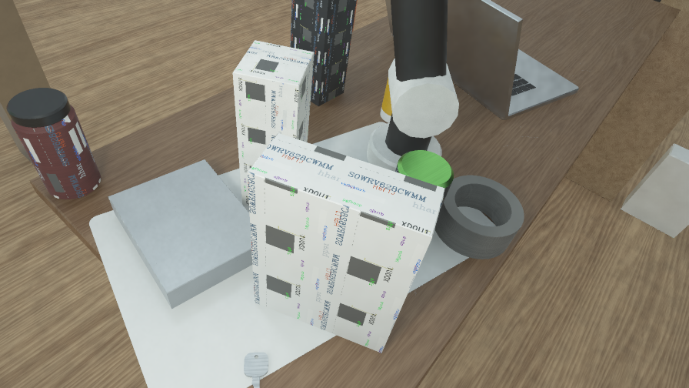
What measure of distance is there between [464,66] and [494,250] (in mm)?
393

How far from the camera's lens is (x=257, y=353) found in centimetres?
44.5

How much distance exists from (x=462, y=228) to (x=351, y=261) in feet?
0.730

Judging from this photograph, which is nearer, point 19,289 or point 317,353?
point 317,353

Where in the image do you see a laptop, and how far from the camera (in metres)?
(494, 60), 0.711 metres

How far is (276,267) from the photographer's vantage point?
420 mm

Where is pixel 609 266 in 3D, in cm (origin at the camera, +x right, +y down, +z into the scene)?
(98.9, 27.1, 161.3)

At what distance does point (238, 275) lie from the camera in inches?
19.98

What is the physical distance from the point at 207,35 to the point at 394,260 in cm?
239.8

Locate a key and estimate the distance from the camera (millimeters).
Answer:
(256, 366), 436 millimeters

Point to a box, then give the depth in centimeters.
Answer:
[186, 230], 50.2 centimeters

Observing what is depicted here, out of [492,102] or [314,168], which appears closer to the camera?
[314,168]

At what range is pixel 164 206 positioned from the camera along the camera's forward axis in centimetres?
52.2

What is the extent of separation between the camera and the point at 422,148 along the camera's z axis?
24.82 inches

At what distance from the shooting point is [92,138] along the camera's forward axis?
1746 millimetres

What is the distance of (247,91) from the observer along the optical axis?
1.479 feet

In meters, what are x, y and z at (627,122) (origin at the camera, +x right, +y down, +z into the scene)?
(1.085, -0.273, 1.661)

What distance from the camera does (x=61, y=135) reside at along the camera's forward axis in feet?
1.597

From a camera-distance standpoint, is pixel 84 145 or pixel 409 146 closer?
pixel 84 145

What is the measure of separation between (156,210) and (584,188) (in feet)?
6.198
